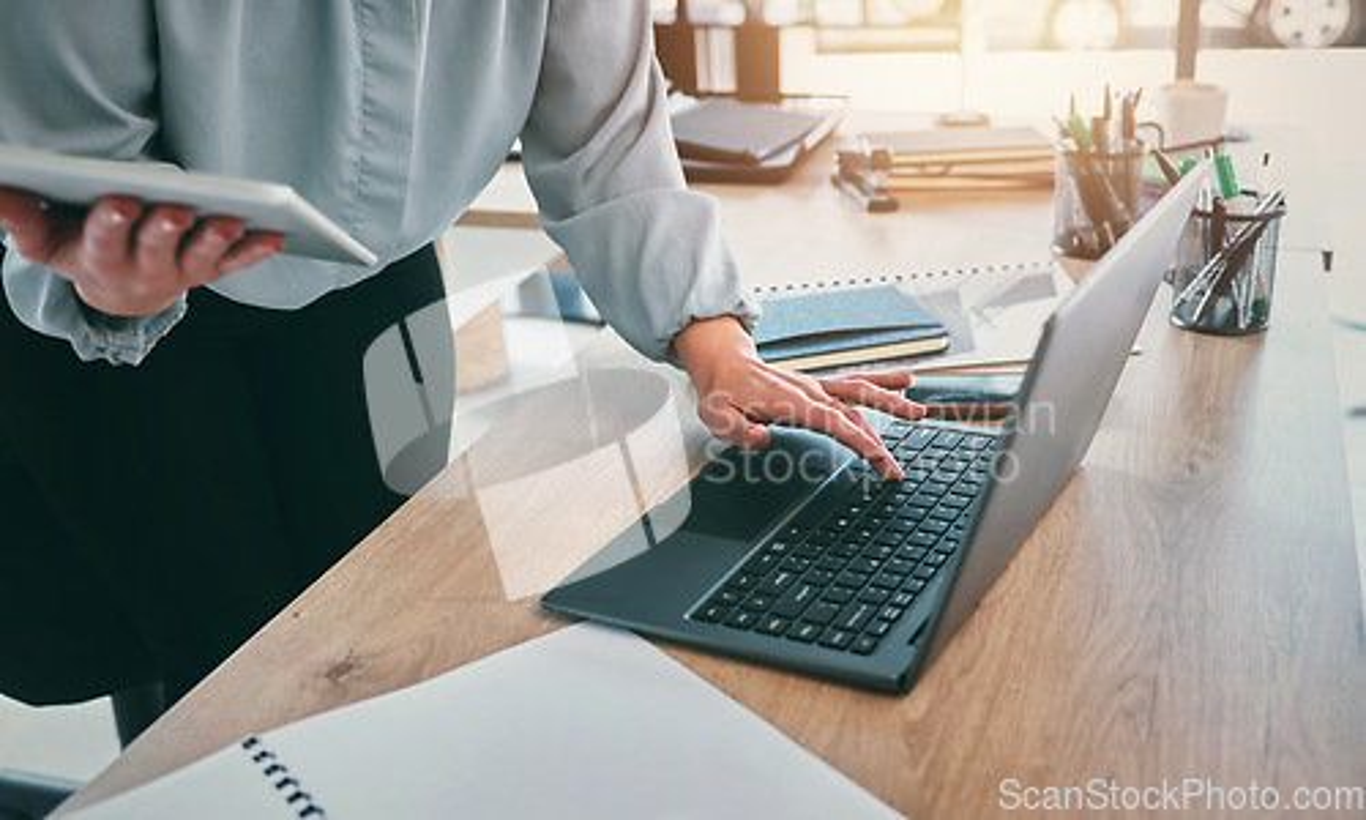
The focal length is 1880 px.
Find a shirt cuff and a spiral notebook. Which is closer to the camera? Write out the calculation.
Shirt cuff: pixel (124, 332), depth ~ 121.0 cm
Spiral notebook: pixel (963, 310), depth ~ 153.2 cm
Comparison: 121.0 < 153.2
Answer: shirt cuff
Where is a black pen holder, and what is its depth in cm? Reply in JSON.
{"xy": [1225, 271], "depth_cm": 148.5}
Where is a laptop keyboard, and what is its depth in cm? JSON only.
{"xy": [861, 548], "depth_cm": 116.0}
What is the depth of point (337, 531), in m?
1.533
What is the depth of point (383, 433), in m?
1.576
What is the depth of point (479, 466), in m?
1.308
